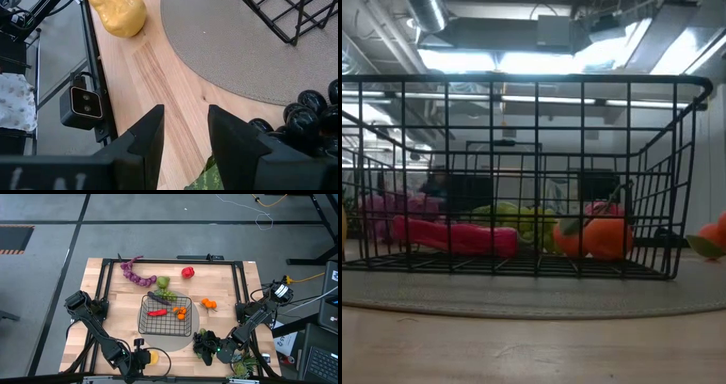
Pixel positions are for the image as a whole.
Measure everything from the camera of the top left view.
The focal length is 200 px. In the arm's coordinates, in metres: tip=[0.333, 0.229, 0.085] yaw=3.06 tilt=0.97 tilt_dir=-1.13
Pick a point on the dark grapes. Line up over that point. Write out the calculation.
Dark grapes: pixel (319, 122)
Spot straight below the gripper: (241, 133)
Gap right in the image ≈ 0.059 m
Gap up in the image ≈ -0.004 m
Image right, in the arm's axes = (cos(yaw), sin(yaw)) = (cos(3.06), sin(3.06)) = (-0.997, 0.082)
Image up, in the arm's axes = (-sin(yaw), cos(yaw)) = (-0.082, -0.997)
Move = gap right × image right + gap up × image up = 0.059 × (-0.997, 0.082) + (-0.004) × (-0.082, -0.997) = (-0.058, 0.009) m
Target = tip + move = (0.333, 0.229) + (-0.058, 0.009) = (0.275, 0.238) m
Distance to move = √((-0.058)² + 0.009²) = 0.059 m
Already lined up (within 0.02 m)? 0.059 ≥ 0.02, so no
